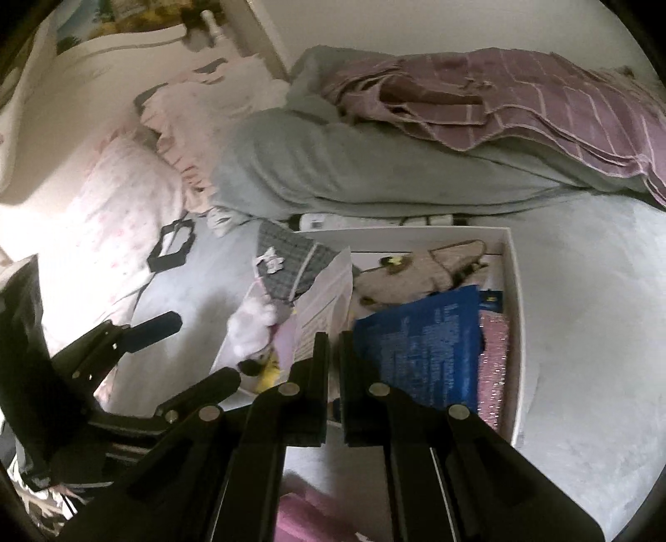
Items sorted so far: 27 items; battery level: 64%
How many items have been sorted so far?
27 items
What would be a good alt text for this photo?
A black gripper reaches over a bed towards a white box of assorted small items, with blankets and pillows behind it.
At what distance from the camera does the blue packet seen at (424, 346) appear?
16.4 cm.
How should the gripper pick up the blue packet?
Pinch it gently by a free edge and lift it slowly so the things packed around it aren't dragged out.
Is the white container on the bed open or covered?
It is open at the top, with its contents showing.
